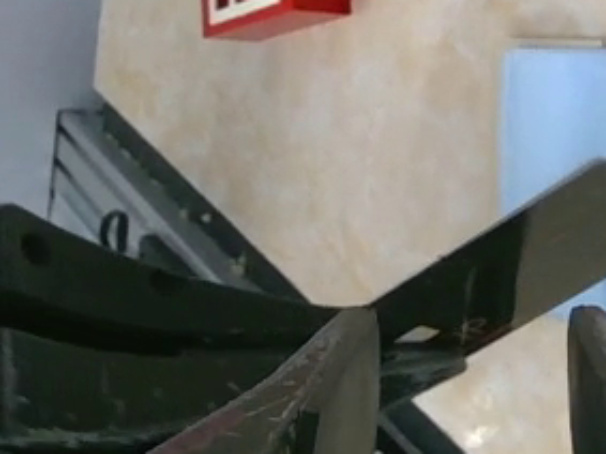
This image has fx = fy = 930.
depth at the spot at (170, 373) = 0.212 m
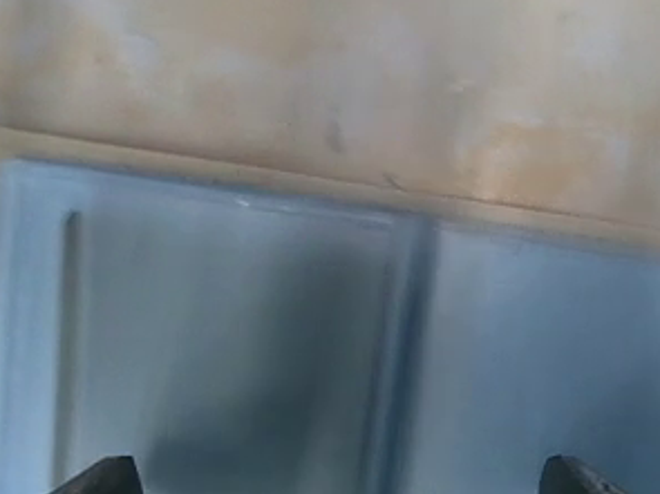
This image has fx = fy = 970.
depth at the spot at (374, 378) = 0.155 m
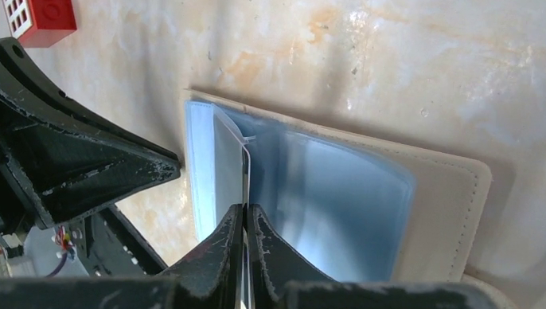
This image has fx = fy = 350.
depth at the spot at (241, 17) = 0.164 m
